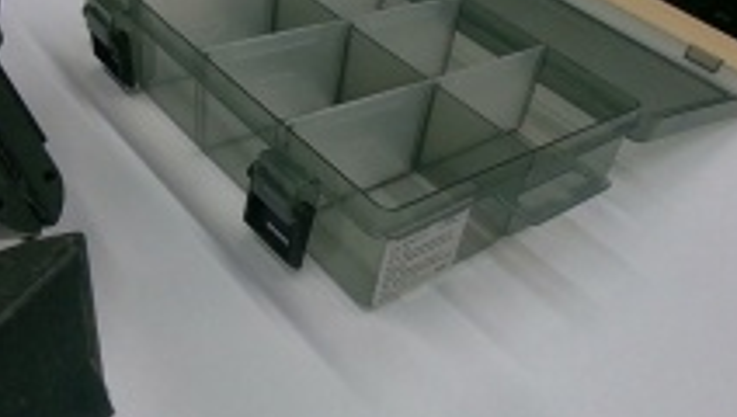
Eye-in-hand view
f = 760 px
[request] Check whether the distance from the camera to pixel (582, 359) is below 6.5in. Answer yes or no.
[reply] no
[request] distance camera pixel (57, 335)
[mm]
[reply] Looks like 78mm.
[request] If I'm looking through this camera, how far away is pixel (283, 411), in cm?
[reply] I'd estimate 20.2cm.
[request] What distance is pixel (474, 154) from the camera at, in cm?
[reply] That's 26.1cm.
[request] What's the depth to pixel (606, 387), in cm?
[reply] Depth: 22.3cm.
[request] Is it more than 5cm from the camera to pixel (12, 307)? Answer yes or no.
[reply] yes
